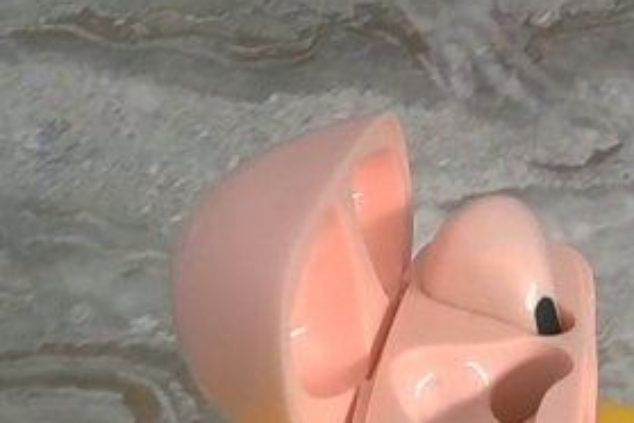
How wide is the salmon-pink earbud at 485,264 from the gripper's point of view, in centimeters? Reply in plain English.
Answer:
The true width of the salmon-pink earbud at 485,264 is 1.2 centimetres.
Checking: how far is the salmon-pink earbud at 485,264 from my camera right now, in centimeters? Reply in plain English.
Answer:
In camera coordinates, the salmon-pink earbud at 485,264 has a depth of 8.9 centimetres.
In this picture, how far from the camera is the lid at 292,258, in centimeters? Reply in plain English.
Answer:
In camera coordinates, the lid at 292,258 has a depth of 6.9 centimetres.
